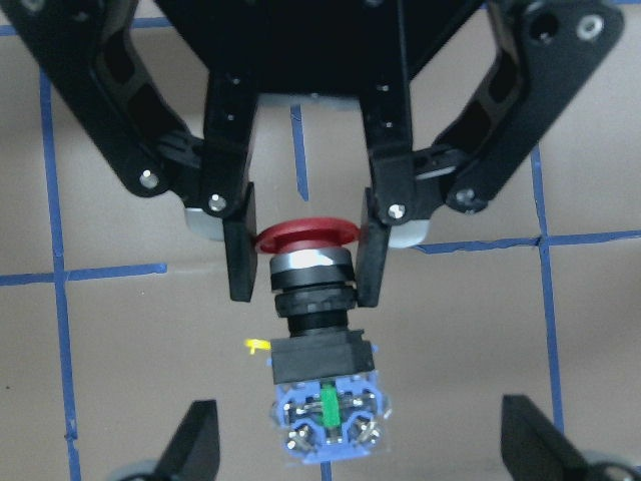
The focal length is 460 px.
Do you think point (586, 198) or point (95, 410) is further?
point (586, 198)

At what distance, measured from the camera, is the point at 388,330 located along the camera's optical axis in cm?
46.0

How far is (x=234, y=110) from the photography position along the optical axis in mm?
114

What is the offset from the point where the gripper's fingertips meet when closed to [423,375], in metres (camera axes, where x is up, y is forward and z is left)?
(-0.077, 0.301, -0.085)

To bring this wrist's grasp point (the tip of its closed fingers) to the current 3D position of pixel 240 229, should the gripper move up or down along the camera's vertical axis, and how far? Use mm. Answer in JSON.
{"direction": "up", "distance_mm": 62}

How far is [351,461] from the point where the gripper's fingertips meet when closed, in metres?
0.337

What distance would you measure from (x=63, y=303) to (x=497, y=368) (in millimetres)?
431

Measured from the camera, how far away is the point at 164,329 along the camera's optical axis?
45.0cm

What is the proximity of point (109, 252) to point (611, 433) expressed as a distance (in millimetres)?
535

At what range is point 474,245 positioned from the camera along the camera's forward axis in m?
0.466

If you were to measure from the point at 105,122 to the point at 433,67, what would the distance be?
1.358ft

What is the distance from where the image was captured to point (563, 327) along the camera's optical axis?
0.469m

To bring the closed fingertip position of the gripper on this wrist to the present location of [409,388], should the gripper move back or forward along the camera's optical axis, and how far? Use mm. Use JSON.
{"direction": "forward", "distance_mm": 300}

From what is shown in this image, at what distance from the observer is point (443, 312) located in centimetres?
46.3

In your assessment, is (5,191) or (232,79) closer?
(232,79)

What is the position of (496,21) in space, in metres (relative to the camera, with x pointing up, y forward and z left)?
(0.051, 0.109, -0.040)

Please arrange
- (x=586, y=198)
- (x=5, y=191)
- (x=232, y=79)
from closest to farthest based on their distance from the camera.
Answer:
1. (x=232, y=79)
2. (x=5, y=191)
3. (x=586, y=198)

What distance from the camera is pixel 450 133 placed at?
140 mm

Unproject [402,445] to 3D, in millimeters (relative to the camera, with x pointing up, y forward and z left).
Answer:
(-206, 458, -75)

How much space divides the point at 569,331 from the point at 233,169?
0.453m

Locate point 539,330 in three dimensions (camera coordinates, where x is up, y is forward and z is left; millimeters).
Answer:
(-94, 467, -215)

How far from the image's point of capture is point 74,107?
0.374 feet

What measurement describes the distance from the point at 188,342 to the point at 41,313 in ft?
0.470

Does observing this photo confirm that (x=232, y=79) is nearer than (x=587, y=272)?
Yes

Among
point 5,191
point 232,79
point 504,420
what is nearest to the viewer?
point 232,79

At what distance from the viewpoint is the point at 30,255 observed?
1.457 ft

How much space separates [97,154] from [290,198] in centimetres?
19.2
